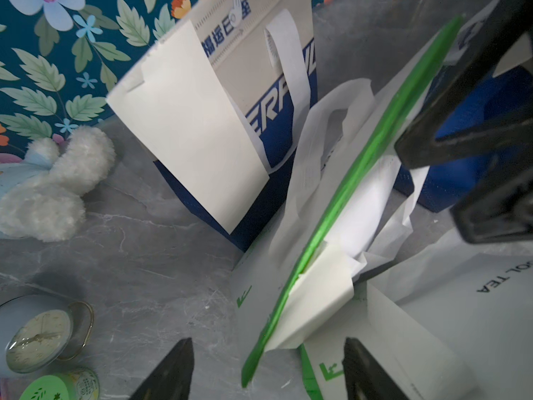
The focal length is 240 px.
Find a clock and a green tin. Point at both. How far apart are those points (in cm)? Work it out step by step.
Clock: at (26, 333), depth ≈ 29.1 cm
Green tin: at (56, 399), depth ≈ 28.6 cm
Gap in the image plane ≈ 8.3 cm
Depth gap = 29.1 - 28.6 = 0.5 cm
Total distance = √(gap in the image plane² + depth gap²) = √(8.3² + 0.5²) = 8.3 cm
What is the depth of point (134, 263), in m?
0.383
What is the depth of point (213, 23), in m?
0.169
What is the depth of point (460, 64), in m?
0.096
